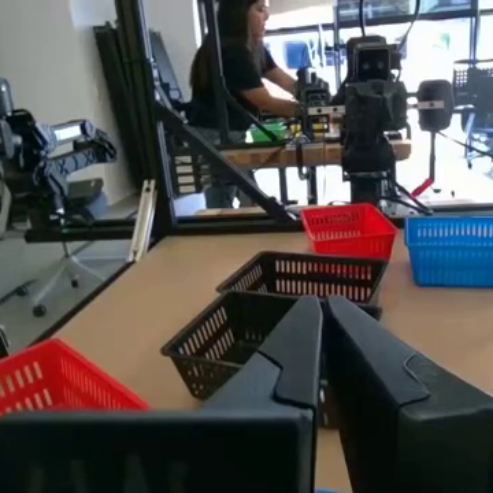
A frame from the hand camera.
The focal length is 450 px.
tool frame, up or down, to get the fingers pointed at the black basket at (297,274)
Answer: down
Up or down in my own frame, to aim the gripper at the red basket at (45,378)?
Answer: down
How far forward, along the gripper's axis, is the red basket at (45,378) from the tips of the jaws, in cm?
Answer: 21.8 centimeters
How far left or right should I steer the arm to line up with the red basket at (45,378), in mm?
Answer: left: 219 millimeters
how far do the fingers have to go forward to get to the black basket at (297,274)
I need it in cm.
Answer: 40.7 centimeters
